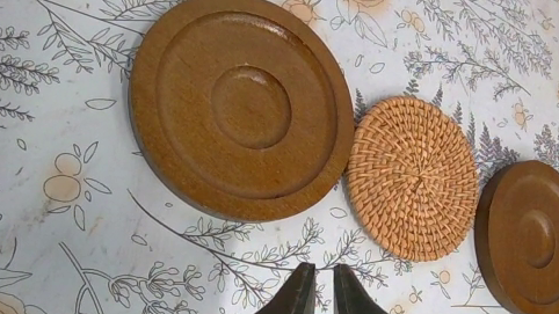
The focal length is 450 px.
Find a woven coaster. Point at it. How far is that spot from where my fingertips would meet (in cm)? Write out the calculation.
Where the fingertips would meet: at (322, 273), depth ≈ 14.9 cm
Woven coaster: at (412, 165), depth ≈ 26.2 cm
Forward = object depth − fingertip depth = 26.2 − 14.9 = 11.3 cm
Right of the fingertips ≈ 4.9 cm
Down from the fingertips ≈ -4.9 cm
Straight-line distance = √(forward² + right² + down²) = √(11.3² + 4.9² + (-4.9)²) = 13.3 cm
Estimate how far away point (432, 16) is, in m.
0.293
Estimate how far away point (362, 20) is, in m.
0.263
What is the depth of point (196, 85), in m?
0.201
